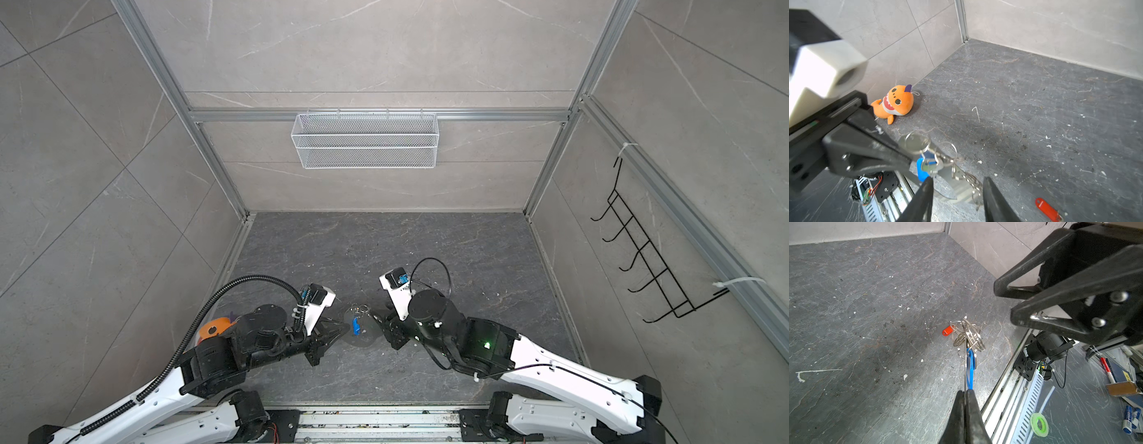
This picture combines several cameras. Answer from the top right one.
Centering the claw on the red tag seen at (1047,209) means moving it twenty centimetres to the right and twenty-two centimetres down.
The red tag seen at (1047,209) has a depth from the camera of twenty-eight centimetres.
